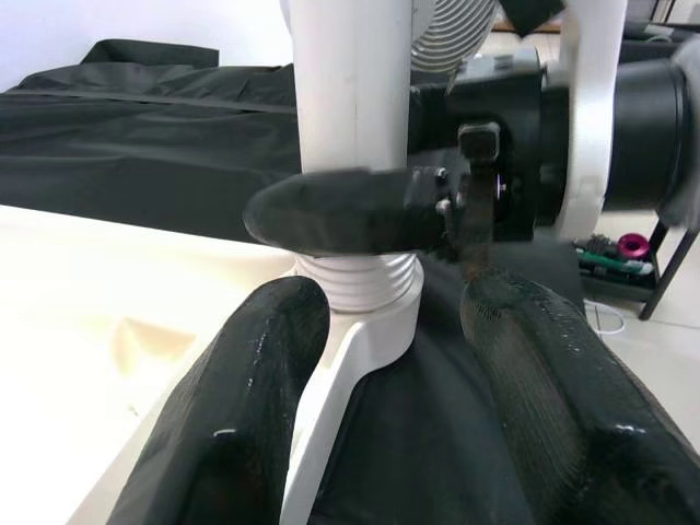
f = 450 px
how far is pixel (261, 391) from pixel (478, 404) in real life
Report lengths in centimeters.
Around 14.3 cm.
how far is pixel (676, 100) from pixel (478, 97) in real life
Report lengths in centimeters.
Around 5.1 cm.
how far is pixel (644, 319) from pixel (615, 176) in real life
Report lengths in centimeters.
Around 110.0 cm.
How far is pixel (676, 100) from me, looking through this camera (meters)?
Around 0.118 m.
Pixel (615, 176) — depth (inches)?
Around 4.9 in.
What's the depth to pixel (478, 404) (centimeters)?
Around 18.2 cm.
